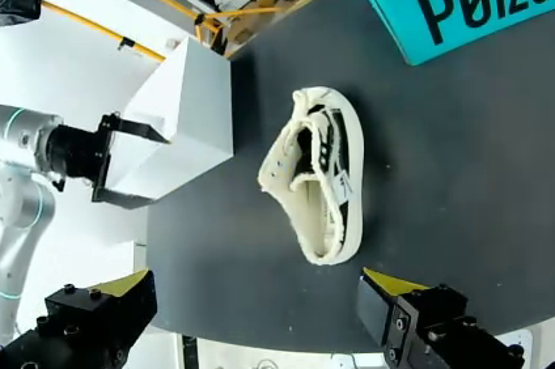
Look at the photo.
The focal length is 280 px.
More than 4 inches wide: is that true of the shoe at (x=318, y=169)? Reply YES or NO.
YES.
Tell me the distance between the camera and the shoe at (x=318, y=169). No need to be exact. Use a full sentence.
The picture puts the shoe at (x=318, y=169) at a depth of 12 inches.
